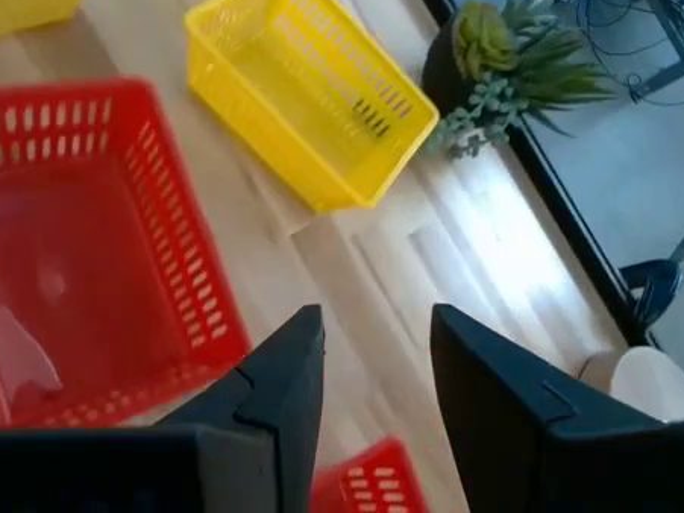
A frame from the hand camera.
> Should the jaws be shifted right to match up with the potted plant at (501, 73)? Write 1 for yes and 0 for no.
1
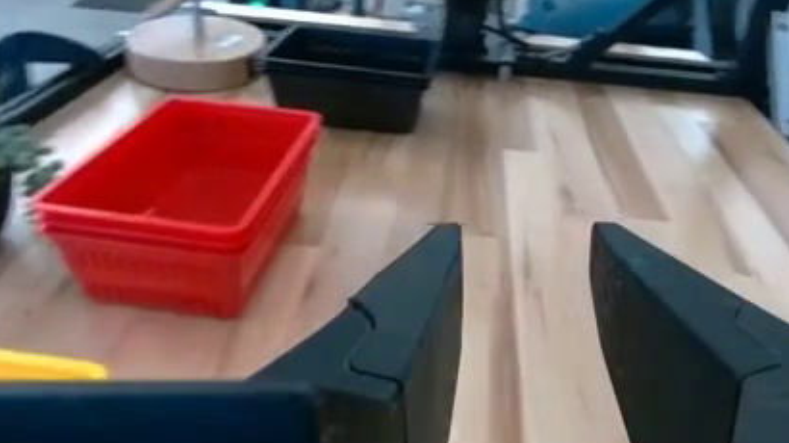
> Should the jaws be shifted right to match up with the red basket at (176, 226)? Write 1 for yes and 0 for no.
0
